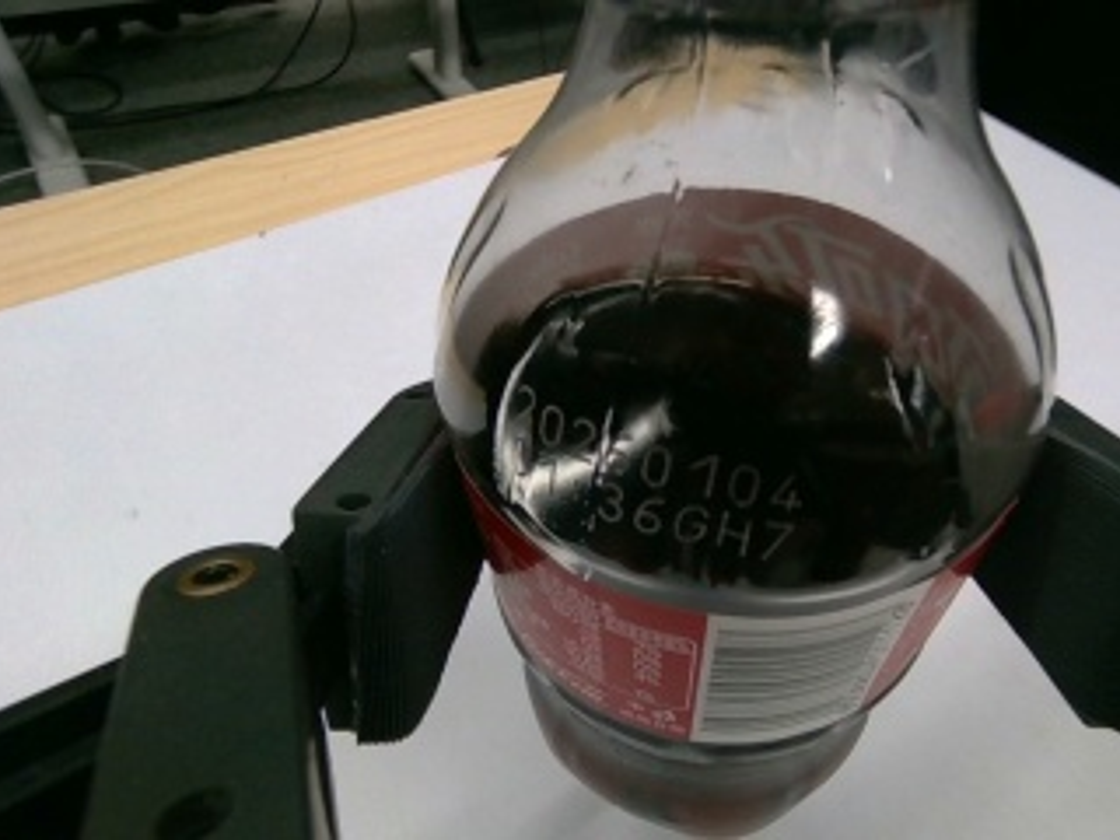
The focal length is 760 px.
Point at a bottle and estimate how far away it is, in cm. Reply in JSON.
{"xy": [743, 376], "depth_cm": 6.8}
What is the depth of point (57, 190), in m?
1.258
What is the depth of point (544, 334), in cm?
7.3
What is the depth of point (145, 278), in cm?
28.0
